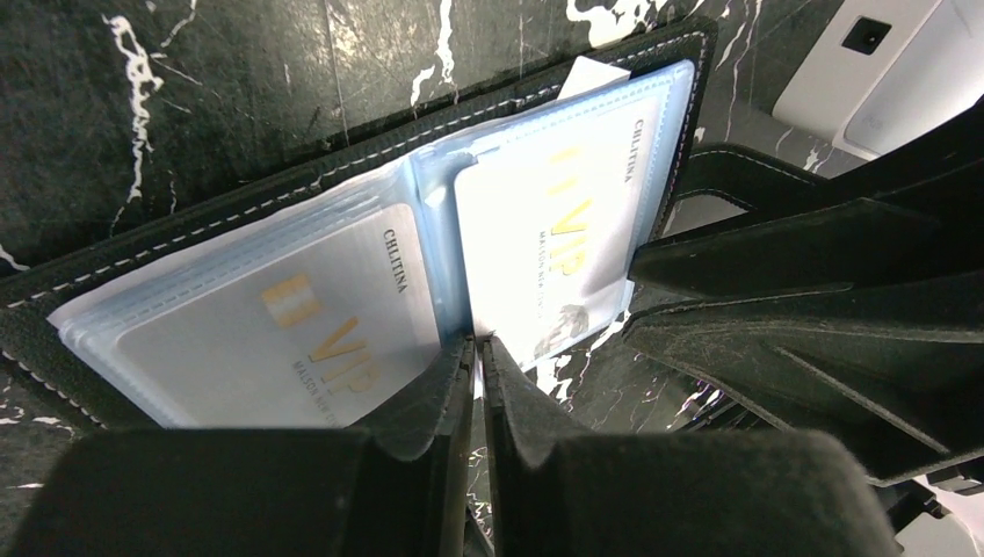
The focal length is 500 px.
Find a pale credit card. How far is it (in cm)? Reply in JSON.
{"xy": [288, 351], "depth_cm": 10.6}
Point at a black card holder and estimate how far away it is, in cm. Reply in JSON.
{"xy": [38, 360], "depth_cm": 8.7}
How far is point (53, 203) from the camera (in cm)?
7.5
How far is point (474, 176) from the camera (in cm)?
10.5
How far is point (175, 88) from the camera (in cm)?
7.4
